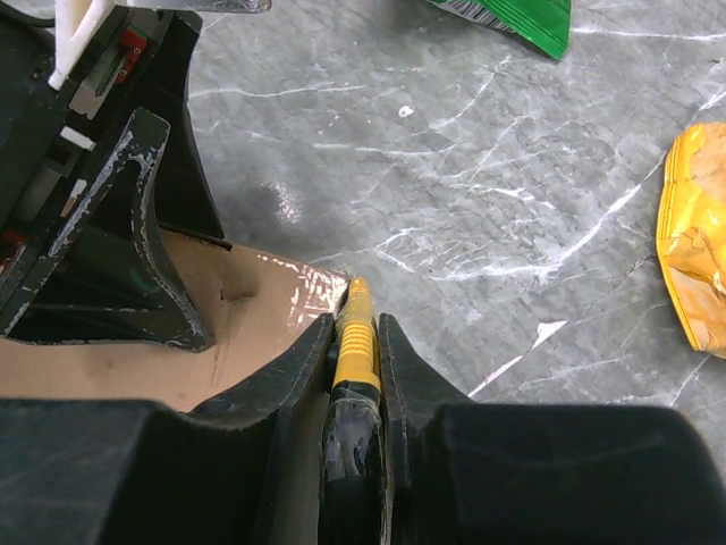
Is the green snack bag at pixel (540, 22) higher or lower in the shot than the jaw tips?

The green snack bag at pixel (540, 22) is higher in the shot.

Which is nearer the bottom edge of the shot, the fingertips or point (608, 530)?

Point (608, 530) is closer to the bottom edge than the fingertips.

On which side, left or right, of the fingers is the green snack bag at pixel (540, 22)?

My answer: right.

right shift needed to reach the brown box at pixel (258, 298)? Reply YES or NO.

NO

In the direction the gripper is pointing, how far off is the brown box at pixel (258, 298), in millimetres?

The brown box at pixel (258, 298): 51 millimetres.

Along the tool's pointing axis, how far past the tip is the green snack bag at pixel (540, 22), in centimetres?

That'd be 24.7 centimetres.

